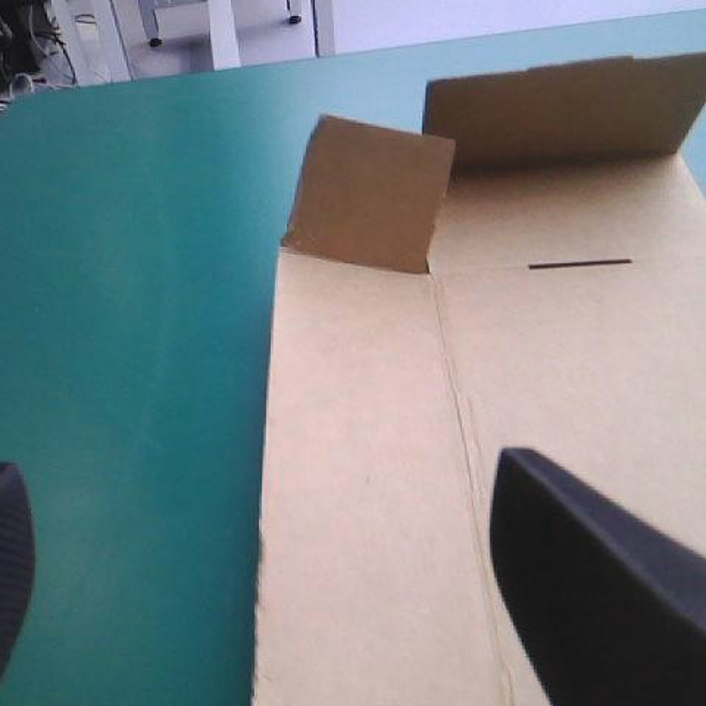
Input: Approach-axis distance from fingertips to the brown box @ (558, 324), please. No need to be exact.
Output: 28 cm
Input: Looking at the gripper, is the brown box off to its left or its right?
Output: Right
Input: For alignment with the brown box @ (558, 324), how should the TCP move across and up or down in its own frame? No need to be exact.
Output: Right: 17 cm / down: 8 cm
